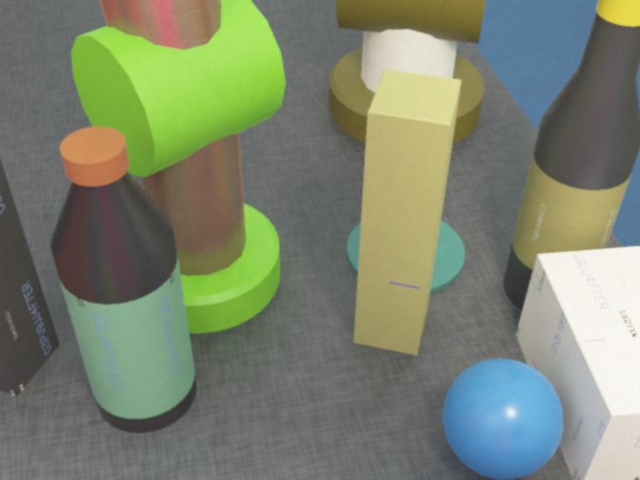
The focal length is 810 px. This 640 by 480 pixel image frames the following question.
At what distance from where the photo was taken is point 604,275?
1.579 ft

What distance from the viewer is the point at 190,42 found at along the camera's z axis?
0.431m

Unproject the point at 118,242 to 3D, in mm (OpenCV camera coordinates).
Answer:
(-98, 1, 394)

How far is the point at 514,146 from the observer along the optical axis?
2.319 ft

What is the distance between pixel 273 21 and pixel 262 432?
51.7 centimetres

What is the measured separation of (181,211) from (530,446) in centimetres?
24.4

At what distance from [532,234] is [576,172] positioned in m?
0.061

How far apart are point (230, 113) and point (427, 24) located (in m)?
0.243

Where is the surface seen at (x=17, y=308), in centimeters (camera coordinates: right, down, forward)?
(-17.9, 4.0, 48.2)

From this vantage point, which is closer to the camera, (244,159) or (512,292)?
(512,292)

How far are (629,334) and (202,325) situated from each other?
0.866 ft

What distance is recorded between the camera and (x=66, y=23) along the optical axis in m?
0.860

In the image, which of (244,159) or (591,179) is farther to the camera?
(244,159)

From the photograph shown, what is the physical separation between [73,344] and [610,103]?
0.367 meters

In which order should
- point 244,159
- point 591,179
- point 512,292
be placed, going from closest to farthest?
1. point 591,179
2. point 512,292
3. point 244,159

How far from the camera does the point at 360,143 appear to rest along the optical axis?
70.7 cm

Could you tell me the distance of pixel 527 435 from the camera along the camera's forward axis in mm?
425

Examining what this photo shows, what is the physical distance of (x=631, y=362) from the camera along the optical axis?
433 mm

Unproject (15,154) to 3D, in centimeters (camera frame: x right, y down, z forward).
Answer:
(-25.8, -7.2, 68.9)

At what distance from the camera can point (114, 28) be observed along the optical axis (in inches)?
17.00

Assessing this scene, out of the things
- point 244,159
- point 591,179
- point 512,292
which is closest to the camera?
point 591,179

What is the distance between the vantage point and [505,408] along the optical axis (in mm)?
427
